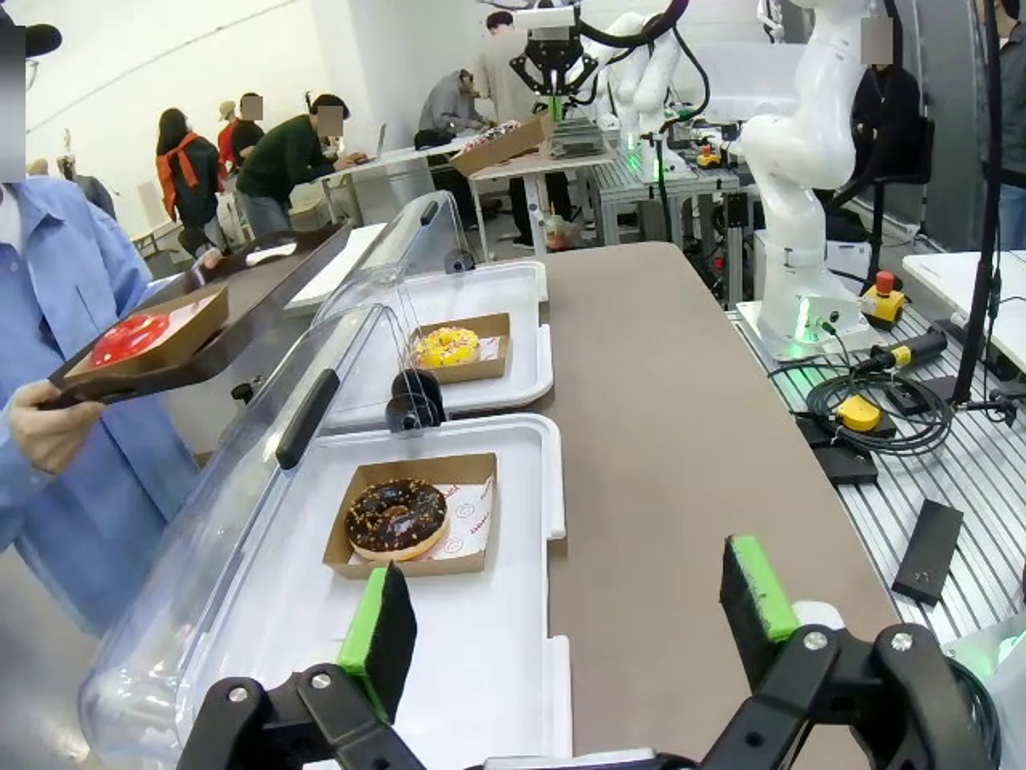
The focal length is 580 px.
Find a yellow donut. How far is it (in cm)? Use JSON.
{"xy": [451, 345], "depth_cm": 75.5}
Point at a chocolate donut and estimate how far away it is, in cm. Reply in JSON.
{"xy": [396, 517], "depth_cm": 49.4}
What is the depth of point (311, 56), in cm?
350.1
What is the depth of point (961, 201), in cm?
274.2
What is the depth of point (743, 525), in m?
0.462
